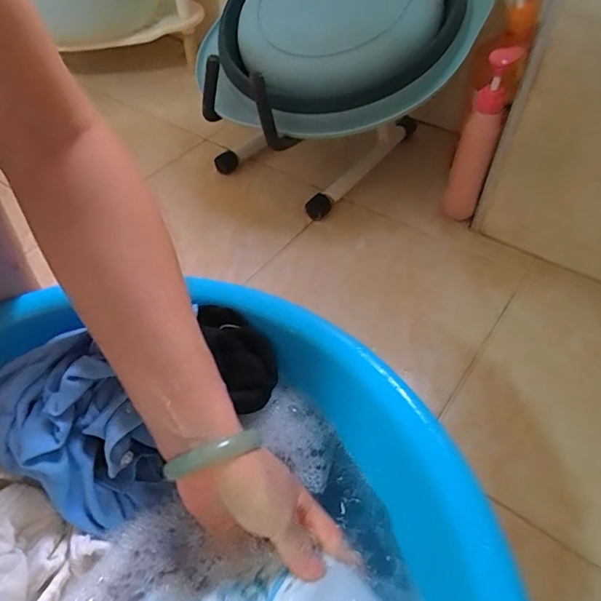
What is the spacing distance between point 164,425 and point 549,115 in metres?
0.548

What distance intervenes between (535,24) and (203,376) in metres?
0.636

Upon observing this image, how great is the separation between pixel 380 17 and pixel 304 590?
0.731 metres

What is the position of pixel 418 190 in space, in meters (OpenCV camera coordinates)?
(0.195, -0.182, 0.764)

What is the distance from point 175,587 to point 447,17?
684mm

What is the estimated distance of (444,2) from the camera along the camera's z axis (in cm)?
60.0

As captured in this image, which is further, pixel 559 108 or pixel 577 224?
pixel 577 224

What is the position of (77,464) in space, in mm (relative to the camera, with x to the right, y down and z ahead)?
(-154, 113, 317)

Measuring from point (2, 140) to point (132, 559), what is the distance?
27.2 cm

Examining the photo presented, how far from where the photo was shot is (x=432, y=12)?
617 millimetres

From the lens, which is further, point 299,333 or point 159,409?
point 299,333

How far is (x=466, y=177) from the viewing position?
67.7 centimetres

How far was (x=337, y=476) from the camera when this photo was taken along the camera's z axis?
364 millimetres

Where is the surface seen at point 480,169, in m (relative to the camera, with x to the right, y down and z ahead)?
(0.256, -0.186, 0.655)

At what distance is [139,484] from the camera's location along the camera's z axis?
0.337 m

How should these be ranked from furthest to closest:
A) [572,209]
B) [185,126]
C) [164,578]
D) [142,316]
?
[185,126] > [572,209] > [164,578] > [142,316]

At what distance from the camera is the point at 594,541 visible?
411mm

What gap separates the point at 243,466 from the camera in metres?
0.289

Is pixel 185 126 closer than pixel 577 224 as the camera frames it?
No

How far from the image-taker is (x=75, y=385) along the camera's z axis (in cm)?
30.7

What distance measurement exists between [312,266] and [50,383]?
396 millimetres

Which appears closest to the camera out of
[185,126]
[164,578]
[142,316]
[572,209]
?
[142,316]

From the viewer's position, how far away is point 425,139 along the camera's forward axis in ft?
2.811
